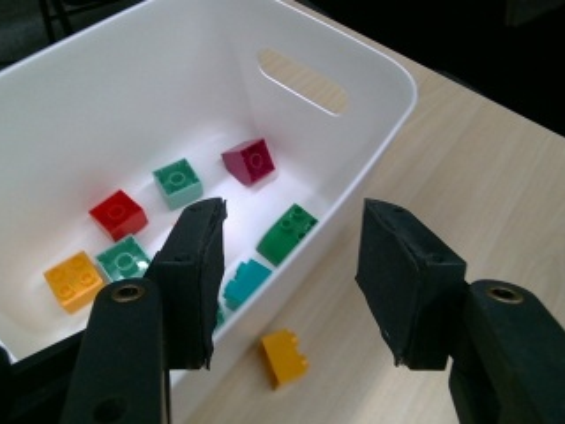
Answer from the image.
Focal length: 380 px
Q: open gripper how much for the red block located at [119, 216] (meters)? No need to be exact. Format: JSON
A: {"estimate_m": 0.03}
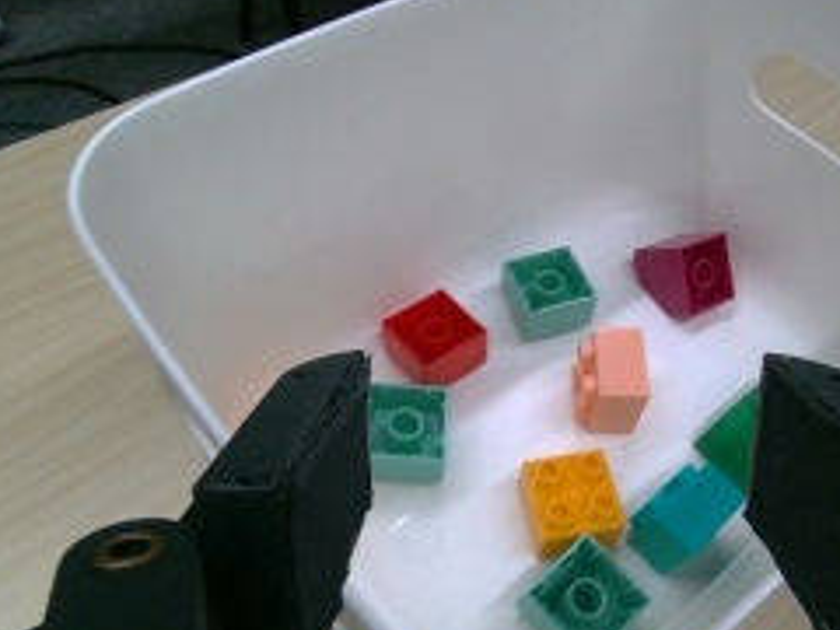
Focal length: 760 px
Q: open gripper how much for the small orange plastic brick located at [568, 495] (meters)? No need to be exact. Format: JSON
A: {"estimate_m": 0.03}
